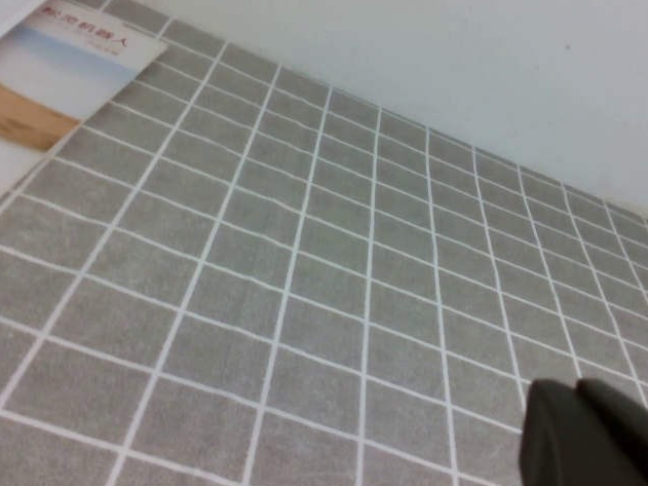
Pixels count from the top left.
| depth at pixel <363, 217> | 429mm |
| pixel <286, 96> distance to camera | 515mm |
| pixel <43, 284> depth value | 281mm |
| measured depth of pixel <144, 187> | 359mm |
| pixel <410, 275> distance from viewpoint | 401mm |
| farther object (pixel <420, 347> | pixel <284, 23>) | Pixel <284, 23> |
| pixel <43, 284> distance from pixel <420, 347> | 200mm |
